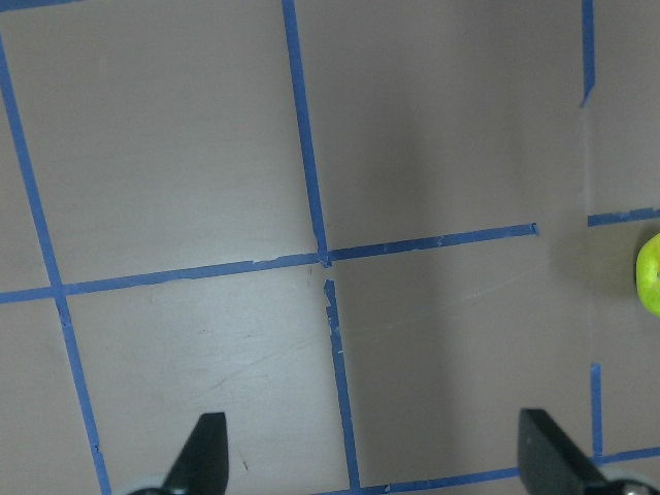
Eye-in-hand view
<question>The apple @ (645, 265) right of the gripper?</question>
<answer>Yes.</answer>
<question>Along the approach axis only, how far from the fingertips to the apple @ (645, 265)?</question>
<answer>26.1 cm.</answer>
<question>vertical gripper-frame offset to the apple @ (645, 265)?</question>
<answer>Up 1.4 cm.</answer>
